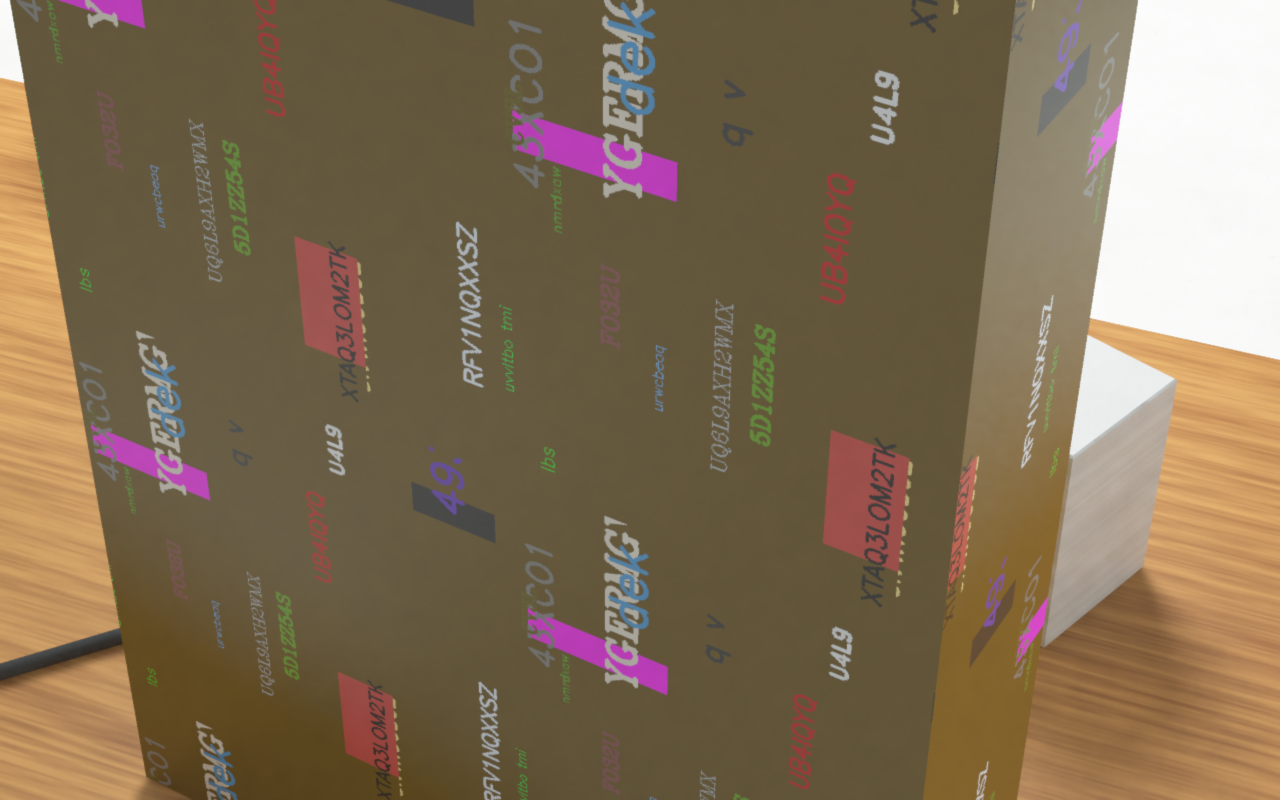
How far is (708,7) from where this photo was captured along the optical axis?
37.4 cm

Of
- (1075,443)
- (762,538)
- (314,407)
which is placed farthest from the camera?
(1075,443)

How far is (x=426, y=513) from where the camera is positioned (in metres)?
0.482

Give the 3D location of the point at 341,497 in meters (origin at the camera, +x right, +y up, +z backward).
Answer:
(-0.063, -0.021, -0.494)

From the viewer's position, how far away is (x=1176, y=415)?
2.378ft

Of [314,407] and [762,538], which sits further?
[314,407]

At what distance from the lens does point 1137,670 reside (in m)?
0.635

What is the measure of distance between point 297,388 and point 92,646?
18.5 cm

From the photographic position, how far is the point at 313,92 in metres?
0.433

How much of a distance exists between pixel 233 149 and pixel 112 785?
21.5cm

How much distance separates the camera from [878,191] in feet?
1.234

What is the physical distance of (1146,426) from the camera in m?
0.625

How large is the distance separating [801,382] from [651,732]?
0.106 m

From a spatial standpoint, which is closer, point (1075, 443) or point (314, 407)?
point (314, 407)

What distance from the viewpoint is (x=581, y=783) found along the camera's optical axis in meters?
0.503

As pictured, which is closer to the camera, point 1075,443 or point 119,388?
point 119,388

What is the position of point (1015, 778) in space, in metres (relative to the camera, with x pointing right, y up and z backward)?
(0.083, -0.083, -0.513)

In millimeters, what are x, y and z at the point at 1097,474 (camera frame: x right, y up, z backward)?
(121, -20, -616)

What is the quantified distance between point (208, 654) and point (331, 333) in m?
0.121

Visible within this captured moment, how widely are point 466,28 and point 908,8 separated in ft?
0.285

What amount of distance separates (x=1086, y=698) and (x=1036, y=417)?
0.706 ft

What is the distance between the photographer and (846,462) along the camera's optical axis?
412mm

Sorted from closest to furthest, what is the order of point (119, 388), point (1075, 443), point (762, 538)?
point (762, 538) < point (119, 388) < point (1075, 443)
